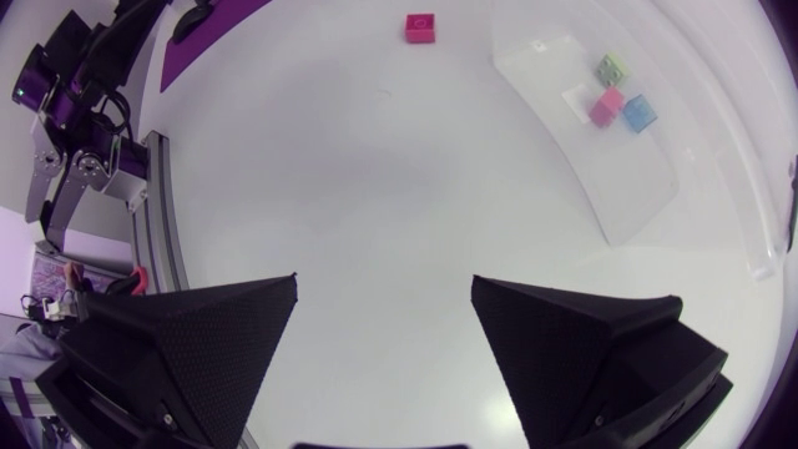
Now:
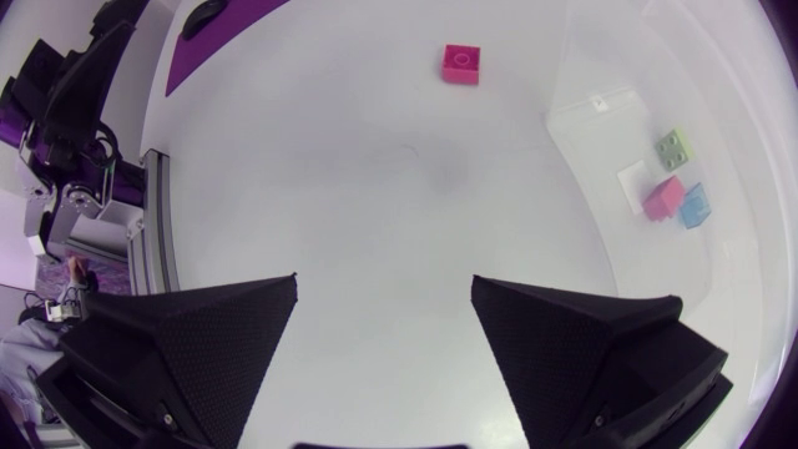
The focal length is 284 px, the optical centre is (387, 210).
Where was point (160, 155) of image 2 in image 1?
[160, 137]
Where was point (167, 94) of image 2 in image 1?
[162, 90]
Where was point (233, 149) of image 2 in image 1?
[232, 118]
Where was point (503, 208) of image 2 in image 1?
[465, 125]
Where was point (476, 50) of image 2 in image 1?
[431, 15]
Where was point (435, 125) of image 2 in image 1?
[403, 73]
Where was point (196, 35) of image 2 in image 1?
[186, 37]
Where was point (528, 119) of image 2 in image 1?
[478, 61]
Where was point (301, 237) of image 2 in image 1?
[297, 173]
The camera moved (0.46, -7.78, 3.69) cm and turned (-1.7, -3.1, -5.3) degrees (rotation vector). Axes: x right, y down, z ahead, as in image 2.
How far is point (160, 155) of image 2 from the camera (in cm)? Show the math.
Same point in image 1: (160, 137)
Lens distortion: too large to triangulate
Estimated depth: about 30.8 cm
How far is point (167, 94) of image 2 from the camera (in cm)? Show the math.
Same point in image 1: (162, 90)
Lens distortion: too large to triangulate
Estimated depth: about 37.9 cm
